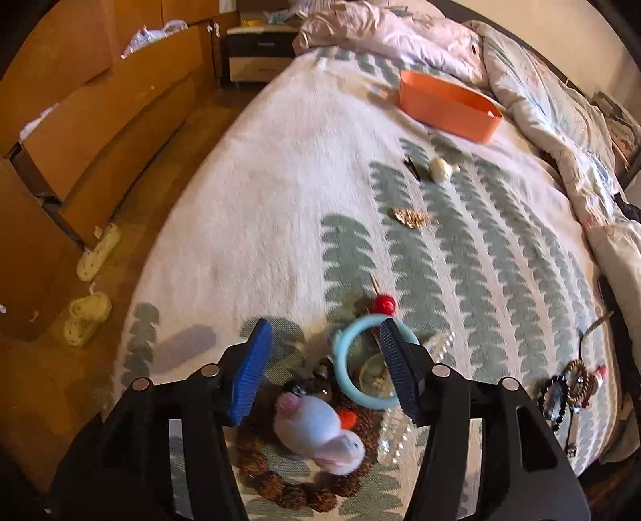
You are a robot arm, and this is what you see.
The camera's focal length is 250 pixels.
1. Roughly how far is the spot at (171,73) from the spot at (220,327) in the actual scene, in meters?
Somewhere around 0.951 m.
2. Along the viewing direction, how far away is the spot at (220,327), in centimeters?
About 16.3 cm from the camera.
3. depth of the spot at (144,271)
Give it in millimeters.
It's roughly 202 mm from the lens.
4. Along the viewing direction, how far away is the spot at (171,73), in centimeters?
I'd estimate 56.7 cm.
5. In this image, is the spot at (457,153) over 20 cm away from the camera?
Yes
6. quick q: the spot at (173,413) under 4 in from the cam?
Yes
